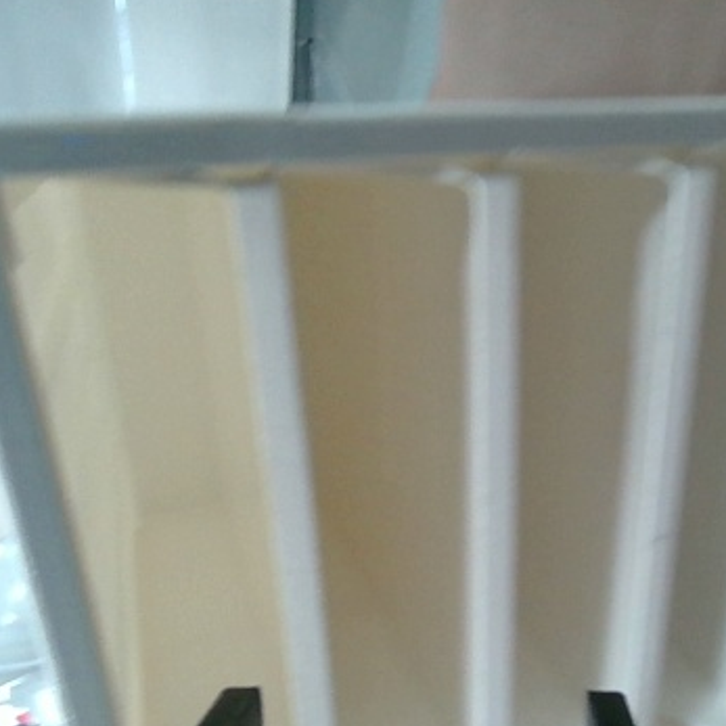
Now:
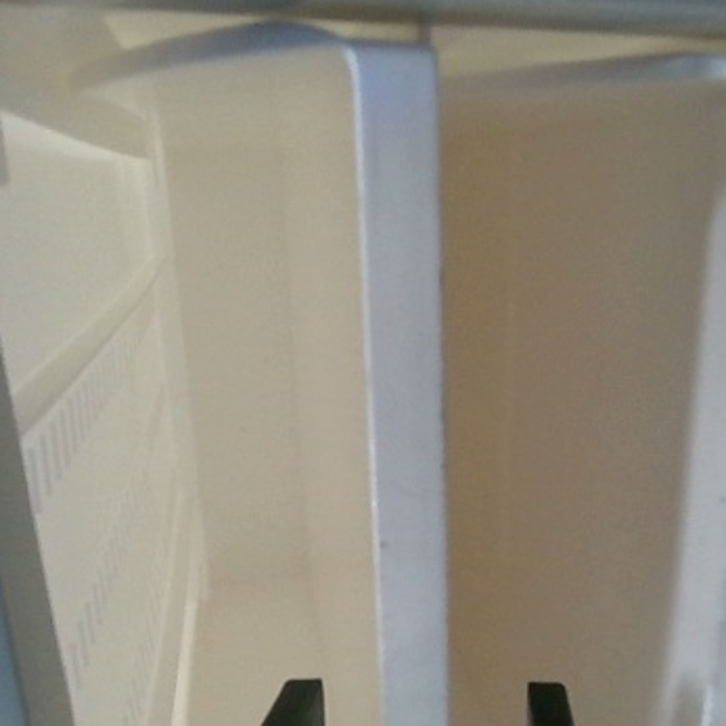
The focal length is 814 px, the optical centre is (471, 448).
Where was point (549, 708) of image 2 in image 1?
on the gripper
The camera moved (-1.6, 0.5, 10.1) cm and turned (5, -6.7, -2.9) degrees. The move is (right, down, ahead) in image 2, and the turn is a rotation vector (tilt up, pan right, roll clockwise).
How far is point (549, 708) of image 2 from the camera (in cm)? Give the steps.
Same point in image 1: it moves with the camera, so can't triangulate
Estimated depth ~ 14.8 cm
